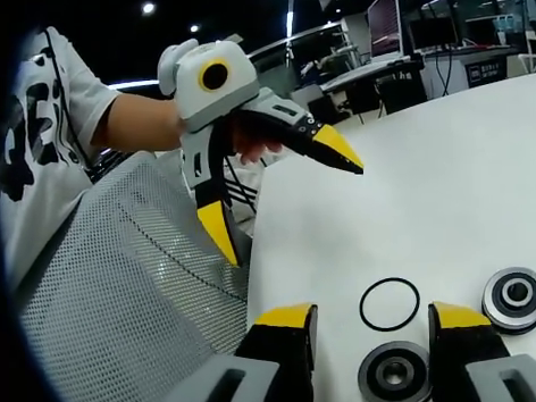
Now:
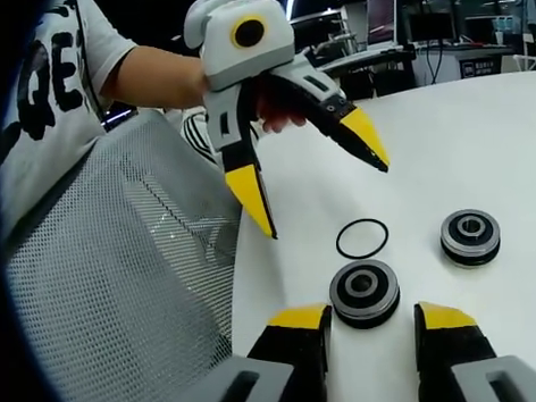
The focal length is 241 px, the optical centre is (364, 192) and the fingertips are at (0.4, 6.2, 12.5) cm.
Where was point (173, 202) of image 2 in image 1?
[170, 248]
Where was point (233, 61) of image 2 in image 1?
[204, 104]
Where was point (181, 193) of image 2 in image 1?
[178, 237]
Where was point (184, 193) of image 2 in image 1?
[182, 237]
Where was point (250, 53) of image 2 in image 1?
[218, 95]
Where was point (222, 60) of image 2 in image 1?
[193, 104]
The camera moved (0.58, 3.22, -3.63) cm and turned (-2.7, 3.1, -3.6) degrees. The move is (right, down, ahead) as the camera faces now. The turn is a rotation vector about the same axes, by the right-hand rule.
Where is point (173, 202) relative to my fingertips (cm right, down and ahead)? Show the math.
Match in image 1: (170, 248)
Lens distortion: too large to triangulate
Depth ≈ 20.1 cm
Right of the camera ≈ -20.8 cm
Down from the camera ≈ 1.1 cm
Offset = (right, down, depth) − fingertips = (-20.8, 1.1, 20.1) − (0.4, 6.2, 12.5) = (-21.2, -5.1, 7.6) cm
Is that point where the fingertips would close? no
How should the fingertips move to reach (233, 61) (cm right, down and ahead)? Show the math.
Match in image 1: (204, 104)
Lens distortion: too large to triangulate
Depth ≈ 13.9 cm
Right of the camera ≈ -9.6 cm
Down from the camera ≈ -9.6 cm
Offset = (right, down, depth) − fingertips = (-9.6, -9.6, 13.9) − (0.4, 6.2, 12.5) = (-10.0, -15.8, 1.4) cm
Is that point where the fingertips would close? no
